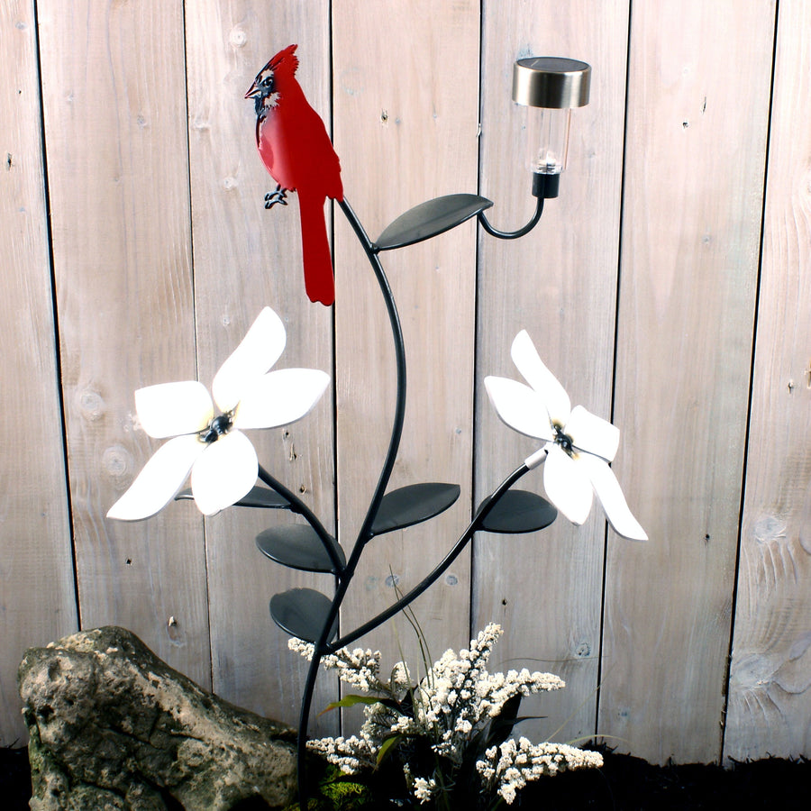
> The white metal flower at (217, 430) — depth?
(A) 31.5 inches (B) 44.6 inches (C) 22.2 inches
(B) 44.6 inches
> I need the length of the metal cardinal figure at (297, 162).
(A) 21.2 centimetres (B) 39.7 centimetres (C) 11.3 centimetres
(A) 21.2 centimetres
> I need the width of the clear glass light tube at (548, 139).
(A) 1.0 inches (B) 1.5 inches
(B) 1.5 inches
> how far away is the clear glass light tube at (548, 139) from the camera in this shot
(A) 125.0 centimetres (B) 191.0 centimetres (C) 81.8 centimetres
(A) 125.0 centimetres
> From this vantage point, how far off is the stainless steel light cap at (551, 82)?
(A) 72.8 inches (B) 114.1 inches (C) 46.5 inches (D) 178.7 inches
(C) 46.5 inches
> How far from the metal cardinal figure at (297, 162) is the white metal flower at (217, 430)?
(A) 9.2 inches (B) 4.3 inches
(A) 9.2 inches
